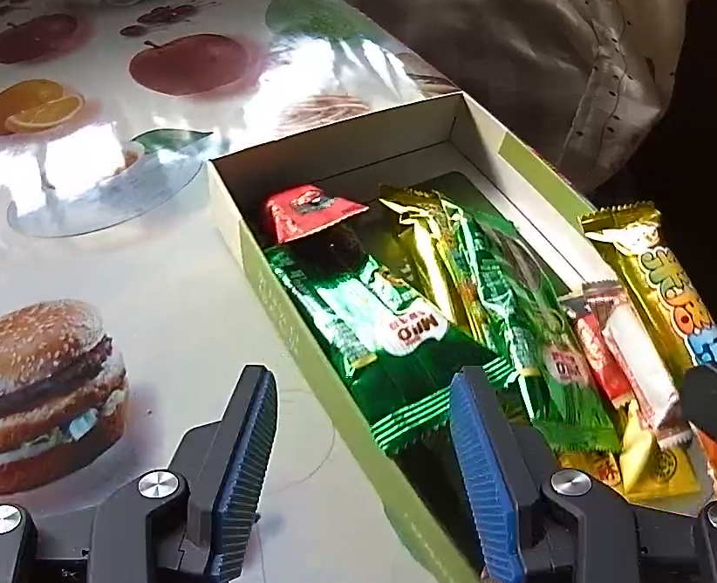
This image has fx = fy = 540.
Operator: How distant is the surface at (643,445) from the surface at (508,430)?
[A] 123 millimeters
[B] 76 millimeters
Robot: A
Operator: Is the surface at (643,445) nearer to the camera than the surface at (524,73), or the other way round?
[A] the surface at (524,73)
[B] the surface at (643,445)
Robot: B
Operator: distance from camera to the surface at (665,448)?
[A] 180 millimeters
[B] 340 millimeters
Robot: A
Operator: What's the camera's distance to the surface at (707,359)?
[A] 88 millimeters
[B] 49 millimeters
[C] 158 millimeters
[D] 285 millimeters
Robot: C
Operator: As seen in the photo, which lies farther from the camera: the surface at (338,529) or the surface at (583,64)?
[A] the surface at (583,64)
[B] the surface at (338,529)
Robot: A
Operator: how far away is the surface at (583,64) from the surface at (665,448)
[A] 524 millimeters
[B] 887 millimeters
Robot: A
